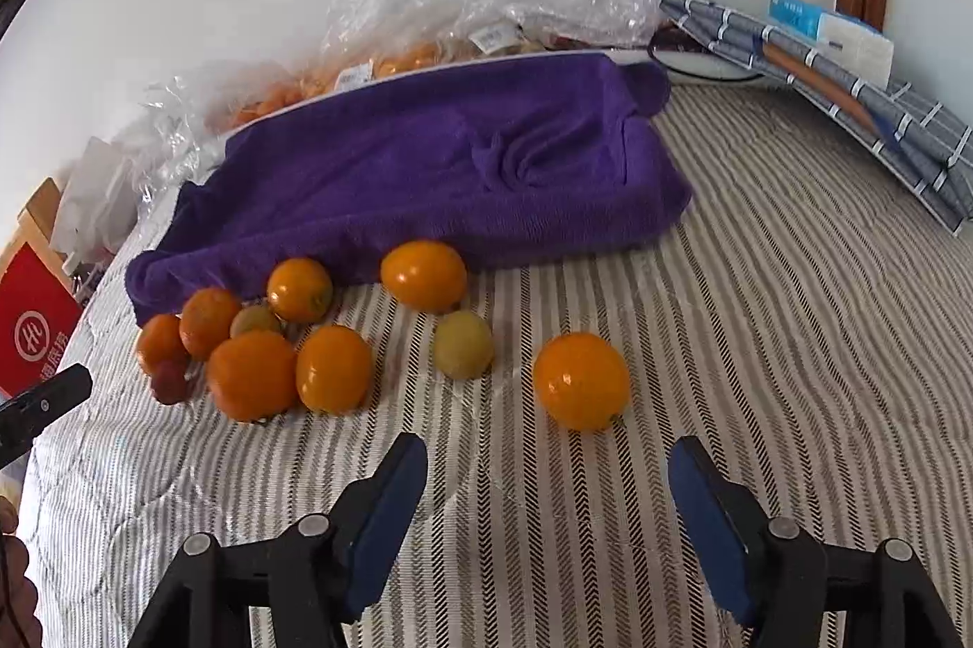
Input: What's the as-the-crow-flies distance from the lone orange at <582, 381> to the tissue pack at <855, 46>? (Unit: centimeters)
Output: Looks like 39.9 cm.
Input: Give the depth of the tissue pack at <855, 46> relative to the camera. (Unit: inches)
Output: Estimated at 9.6 in.
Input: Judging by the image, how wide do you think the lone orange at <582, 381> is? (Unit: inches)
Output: Maybe 1.3 in.
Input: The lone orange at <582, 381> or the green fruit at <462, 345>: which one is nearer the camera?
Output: The lone orange is nearer the lens.
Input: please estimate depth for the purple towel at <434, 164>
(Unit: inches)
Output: I'd say 10.0 in.
